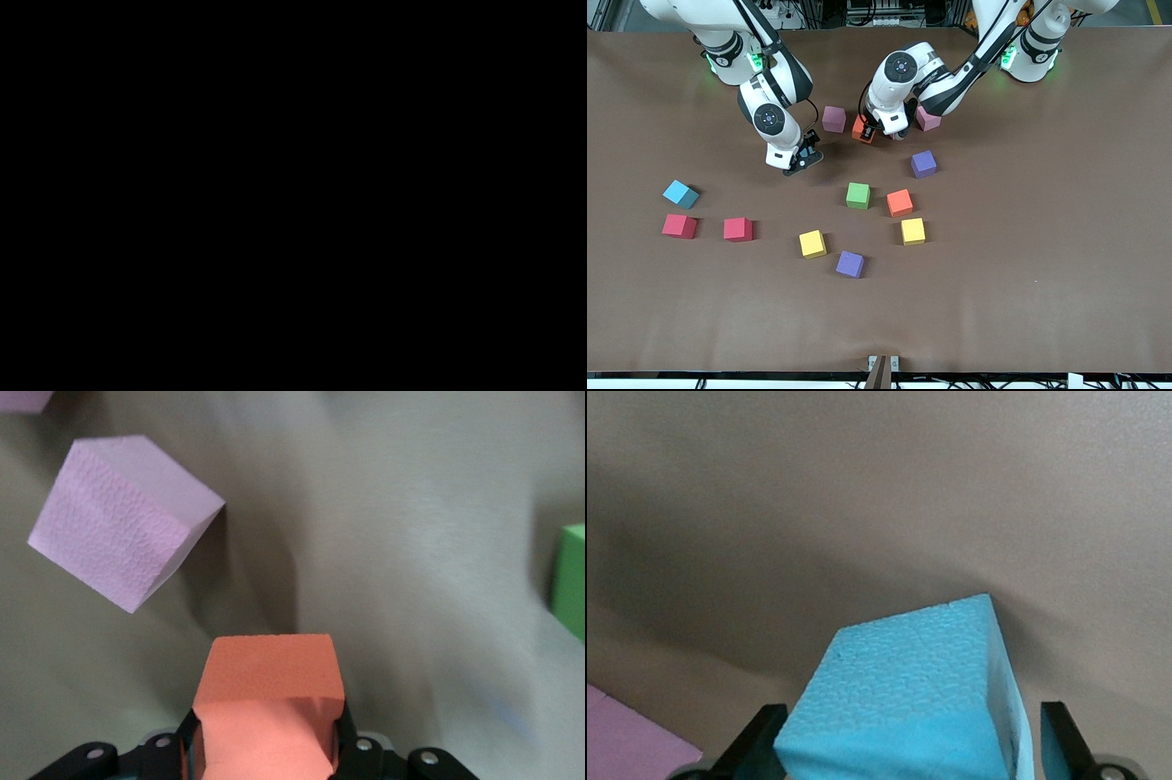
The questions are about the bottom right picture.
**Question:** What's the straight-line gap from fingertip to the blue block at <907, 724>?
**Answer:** 5.5cm from the fingertips.

